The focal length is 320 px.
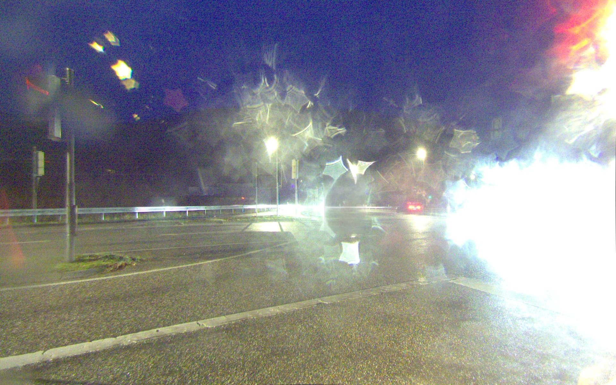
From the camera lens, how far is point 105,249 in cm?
761

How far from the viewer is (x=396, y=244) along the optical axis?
29.8 feet

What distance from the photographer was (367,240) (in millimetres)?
9963

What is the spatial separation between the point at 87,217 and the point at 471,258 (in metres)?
18.9

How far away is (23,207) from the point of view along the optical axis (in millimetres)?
15065

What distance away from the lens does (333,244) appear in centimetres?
893

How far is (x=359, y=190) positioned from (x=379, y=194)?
161cm

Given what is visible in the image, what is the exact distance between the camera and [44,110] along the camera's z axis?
5.90 m

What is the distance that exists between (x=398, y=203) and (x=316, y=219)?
20333 mm

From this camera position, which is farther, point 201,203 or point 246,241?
point 201,203

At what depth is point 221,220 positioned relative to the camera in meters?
15.6

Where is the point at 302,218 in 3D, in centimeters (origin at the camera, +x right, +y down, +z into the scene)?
(-41, 125, 1709)

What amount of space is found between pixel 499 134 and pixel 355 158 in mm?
9916

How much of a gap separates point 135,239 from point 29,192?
51.4 ft

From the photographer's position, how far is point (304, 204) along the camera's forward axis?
187 feet

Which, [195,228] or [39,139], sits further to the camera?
[195,228]

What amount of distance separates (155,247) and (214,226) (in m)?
4.68

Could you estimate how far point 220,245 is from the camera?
339 inches

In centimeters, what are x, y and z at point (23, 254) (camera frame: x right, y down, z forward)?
(-570, 114, 628)

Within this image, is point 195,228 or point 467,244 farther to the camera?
point 195,228

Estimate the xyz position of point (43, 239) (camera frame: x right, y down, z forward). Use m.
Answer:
(-7.73, 1.24, 9.15)

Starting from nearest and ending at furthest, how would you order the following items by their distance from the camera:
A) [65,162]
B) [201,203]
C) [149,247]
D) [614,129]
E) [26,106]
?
[26,106] < [65,162] < [149,247] < [614,129] < [201,203]

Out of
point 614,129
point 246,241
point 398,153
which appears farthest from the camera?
point 398,153
